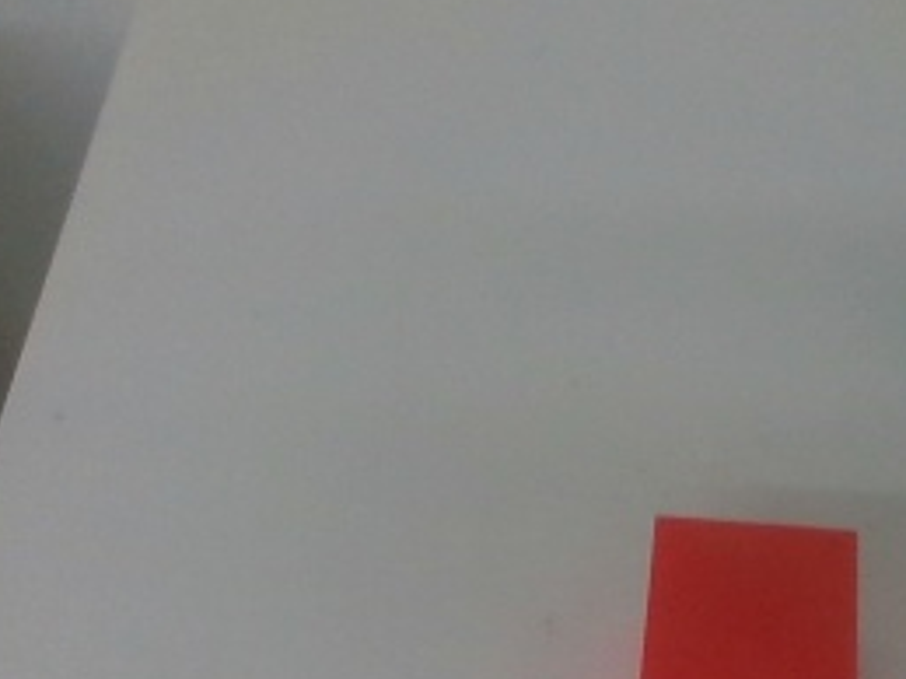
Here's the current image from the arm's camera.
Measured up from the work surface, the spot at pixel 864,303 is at 0.0 cm.
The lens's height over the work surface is 36.0 cm.
